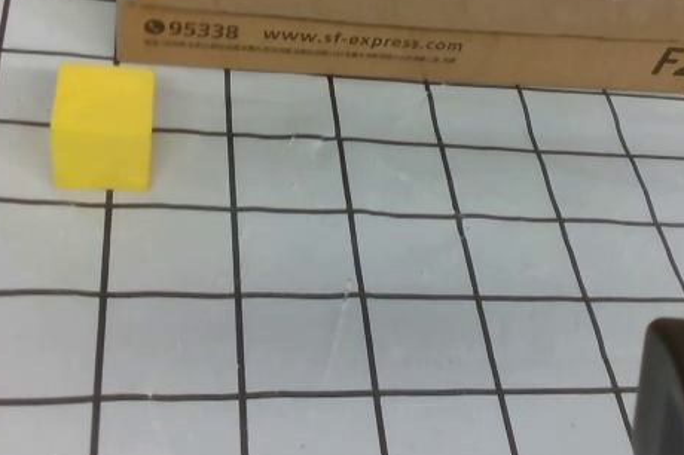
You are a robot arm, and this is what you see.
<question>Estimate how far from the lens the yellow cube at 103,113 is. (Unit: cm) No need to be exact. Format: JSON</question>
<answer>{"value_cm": 34}</answer>
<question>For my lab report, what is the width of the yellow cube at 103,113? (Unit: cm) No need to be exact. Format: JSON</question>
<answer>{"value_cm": 4}</answer>
